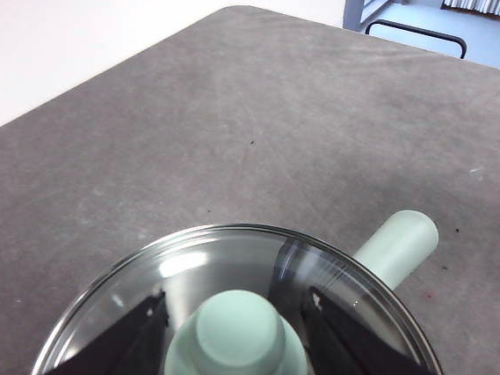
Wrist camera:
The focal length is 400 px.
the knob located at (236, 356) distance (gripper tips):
16 mm
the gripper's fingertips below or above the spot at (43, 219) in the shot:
below
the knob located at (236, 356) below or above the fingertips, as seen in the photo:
below
